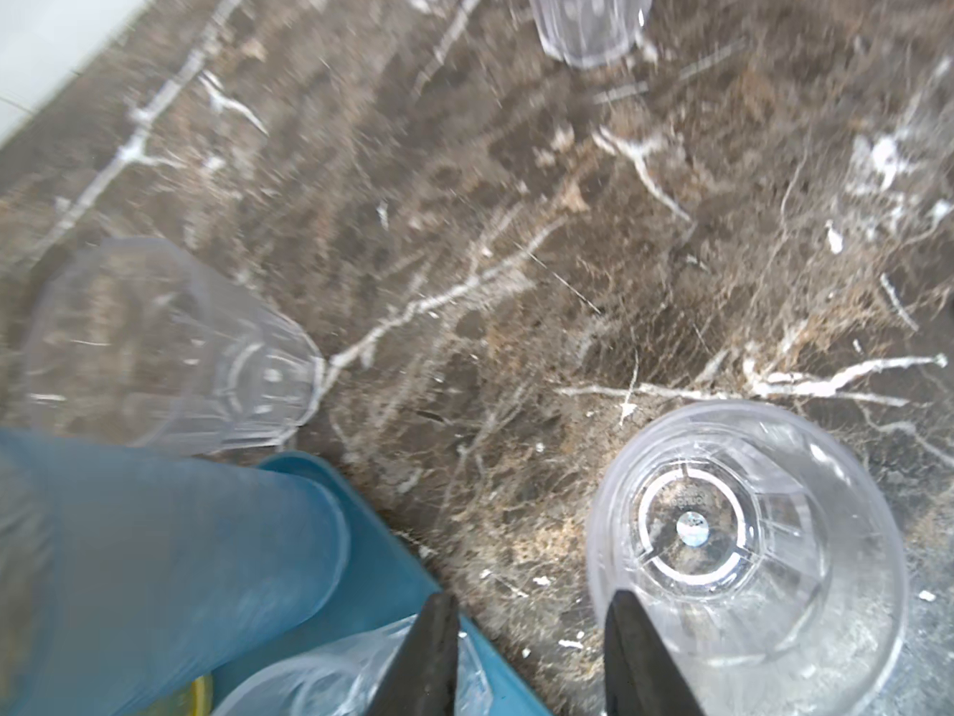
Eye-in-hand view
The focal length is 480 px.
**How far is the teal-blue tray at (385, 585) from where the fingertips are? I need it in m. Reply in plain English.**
The teal-blue tray is 0.163 m away.

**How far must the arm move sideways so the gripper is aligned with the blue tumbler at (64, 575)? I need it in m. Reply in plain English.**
I'd say 0.104 m to the left.

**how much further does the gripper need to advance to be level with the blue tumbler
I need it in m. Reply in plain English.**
About 0.016 m, forward only.

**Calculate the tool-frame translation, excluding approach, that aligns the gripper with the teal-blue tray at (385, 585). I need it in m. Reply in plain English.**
It's 0.068 m to the left and 0.111 m down.

